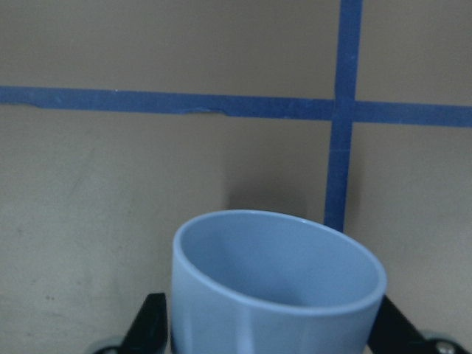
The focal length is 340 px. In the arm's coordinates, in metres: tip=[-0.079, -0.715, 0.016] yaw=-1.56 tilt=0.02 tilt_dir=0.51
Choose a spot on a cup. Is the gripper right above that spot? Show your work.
Cup: at (268, 283)
Where the gripper would land: (262, 301)
Offset right in the picture ~ 0.003 m
Offset up in the picture ~ 0.009 m
Picture right, in the arm's axes = (cos(yaw), sin(yaw)) = (cos(-1.56), sin(-1.56)) = (0.011, -1.000)
Picture up, in the arm's axes = (-sin(yaw), cos(yaw)) = (1.000, 0.011)
Move = offset right * picture right + offset up * picture up = 0.003 * (0.011, -1.000) + 0.009 * (1.000, 0.011) = (0.009, -0.003) m
New position = tip + move = (-0.079, -0.715) + (0.009, -0.003) = (-0.070, -0.718) m
Distance to move = sqrt(0.009**2 + (-0.003)**2) = 0.009 m
Lined up (within 0.02 m)? 0.009 < 0.02, so yes
